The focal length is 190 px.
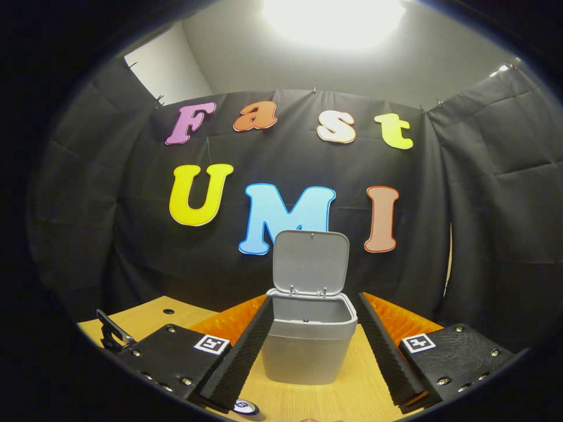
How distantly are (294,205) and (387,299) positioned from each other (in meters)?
0.619

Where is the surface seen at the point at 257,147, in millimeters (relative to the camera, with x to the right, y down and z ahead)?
(-110, -307, 753)

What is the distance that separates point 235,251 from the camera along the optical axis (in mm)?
677

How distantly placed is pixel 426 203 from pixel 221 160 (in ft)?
3.029

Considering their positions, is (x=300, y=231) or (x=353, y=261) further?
(x=353, y=261)

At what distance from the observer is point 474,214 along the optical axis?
426 millimetres

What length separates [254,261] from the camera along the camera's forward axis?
66.4 centimetres

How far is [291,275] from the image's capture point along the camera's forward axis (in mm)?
454

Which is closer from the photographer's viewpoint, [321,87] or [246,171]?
[246,171]

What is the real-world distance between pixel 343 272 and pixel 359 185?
0.407 metres

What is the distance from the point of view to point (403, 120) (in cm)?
71.9

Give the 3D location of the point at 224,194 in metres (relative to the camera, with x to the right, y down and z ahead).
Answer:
(-0.230, -0.073, 0.716)

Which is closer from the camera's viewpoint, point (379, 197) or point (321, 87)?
point (379, 197)

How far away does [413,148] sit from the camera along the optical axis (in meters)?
0.682

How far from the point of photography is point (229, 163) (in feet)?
2.453

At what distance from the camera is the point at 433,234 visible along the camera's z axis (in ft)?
1.939

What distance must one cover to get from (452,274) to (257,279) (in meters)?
0.819
